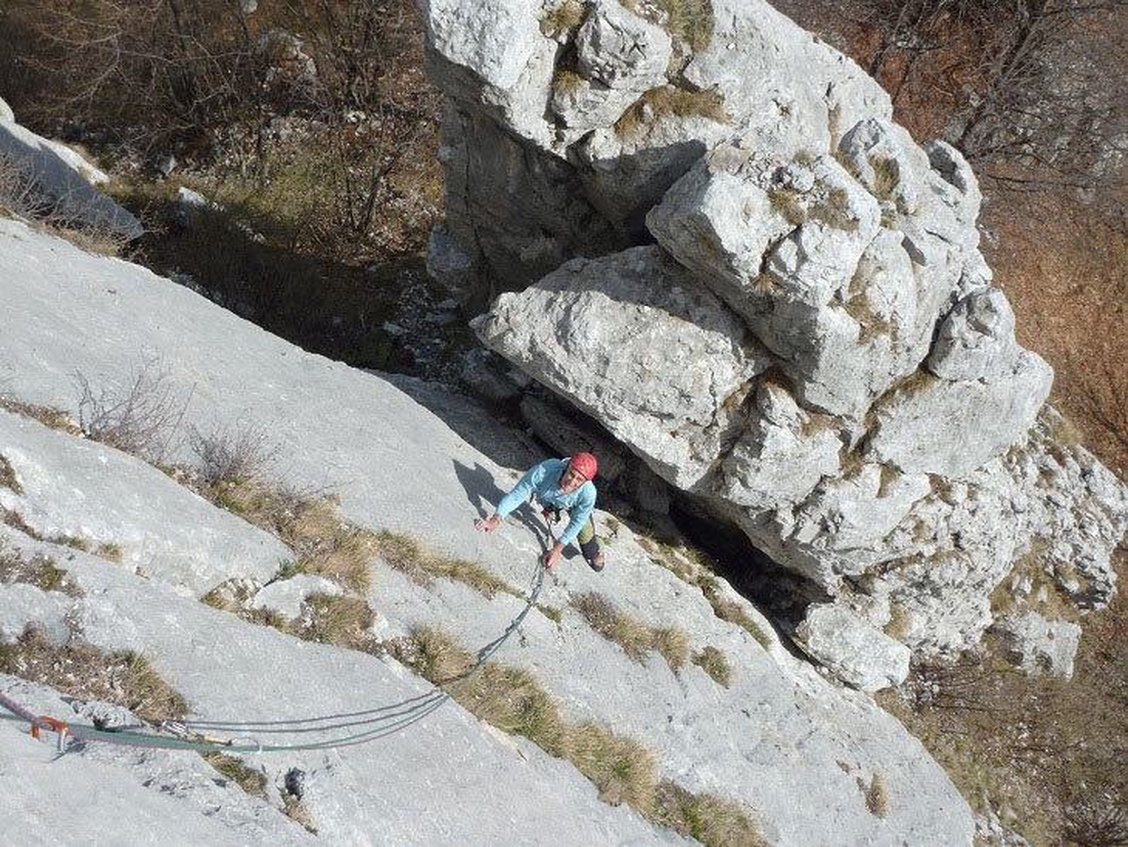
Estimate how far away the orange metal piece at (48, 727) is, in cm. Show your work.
Edges: (31, 721), (69, 743)
Actual size ≈ 31.1 cm
Size in pixels = √((69 - 31)² + (743 - 721)²) = 44 px
Focal length ≈ 830 px
Distance from the camera = focal length × actual size / size in pixels = 830 × 31.1 / 44 = 586.7 cm
